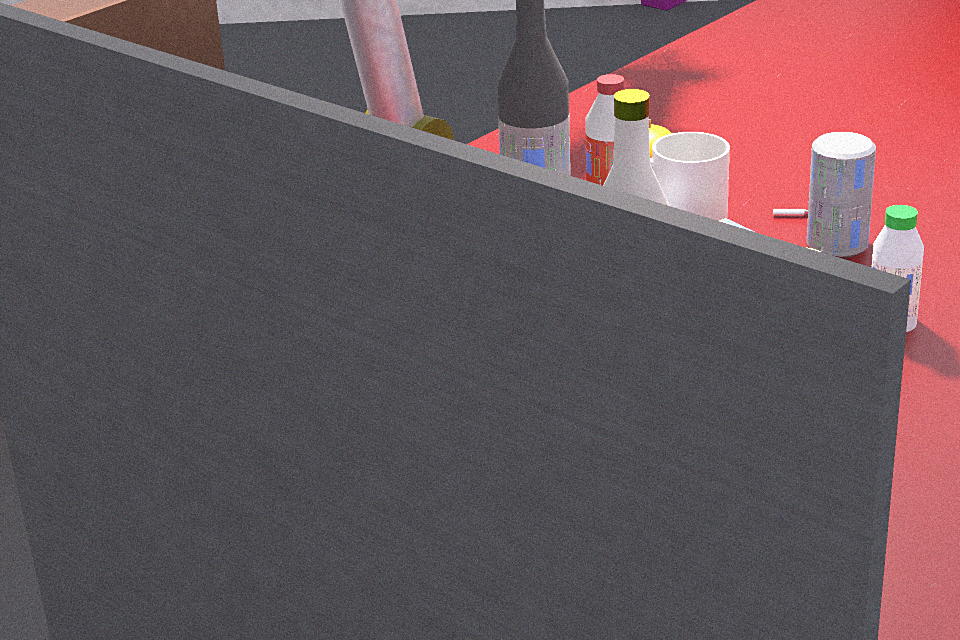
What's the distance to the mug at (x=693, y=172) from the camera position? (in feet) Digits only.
5.9
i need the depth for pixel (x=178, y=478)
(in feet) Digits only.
4.9
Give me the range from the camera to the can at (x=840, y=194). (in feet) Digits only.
5.7
